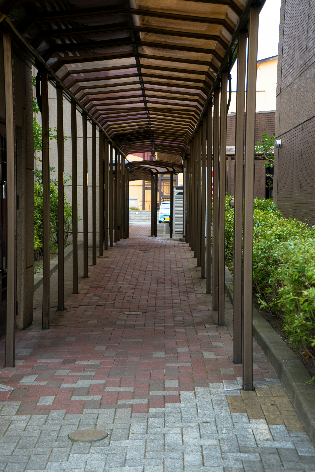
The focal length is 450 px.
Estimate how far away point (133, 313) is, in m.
6.26
